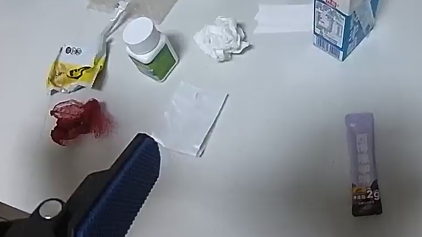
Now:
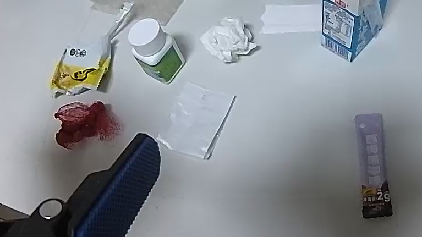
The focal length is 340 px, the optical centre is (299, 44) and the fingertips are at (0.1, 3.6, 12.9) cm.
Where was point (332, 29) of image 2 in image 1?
[323, 29]
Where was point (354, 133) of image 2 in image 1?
[344, 132]
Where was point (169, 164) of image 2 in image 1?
[167, 163]
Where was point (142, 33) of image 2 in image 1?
[136, 31]
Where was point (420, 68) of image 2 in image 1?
[413, 68]
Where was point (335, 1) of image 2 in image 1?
[327, 0]
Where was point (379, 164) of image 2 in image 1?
[369, 162]
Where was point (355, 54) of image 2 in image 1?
[347, 54]
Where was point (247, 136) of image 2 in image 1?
[242, 135]
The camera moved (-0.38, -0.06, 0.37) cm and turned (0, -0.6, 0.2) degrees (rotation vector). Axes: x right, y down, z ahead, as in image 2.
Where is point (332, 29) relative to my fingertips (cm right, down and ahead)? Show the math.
In image 1: (323, 29)
Lens distortion: small
Corrected for the turn = (323, 29) rotated by (0, 0.6, -0.2) degrees = (327, 29)
Parallax in x = 327 - 332 = -5 px, too small to triangulate
Estimated depth ≈ 35.1 cm
Right of the camera = (x - centre x) · depth / focal length = (332 - 299) · 35.1 / 340 = 3.4 cm
Down from the camera = (y - centre y) · depth / focal length = (29 - 44) · 35.1 / 340 = -1.5 cm
From the fingertips = (right, down, depth) - fingertips = (3.4, -1.5, 35.1) - (0.1, 3.6, 12.9) = (3.3, -5.1, 22.2) cm
Is that point where the fingertips would close? no
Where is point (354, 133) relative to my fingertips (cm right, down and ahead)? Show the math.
In image 1: (344, 132)
Lens distortion: small
Corrected for the turn = (344, 132) rotated by (0, 0.6, -0.2) degrees = (348, 132)
Parallax in x = 348 - 354 = -6 px, too small to triangulate
Estimated depth ≈ 32.1 cm
Right of the camera ≈ 5.3 cm
Down from the camera ≈ 8.7 cm
From the fingertips = (right, down, depth) - fingertips = (5.3, 8.7, 32.1) - (0.1, 3.6, 12.9) = (5.2, 5.1, 19.2) cm
Is that point where the fingertips would close? no
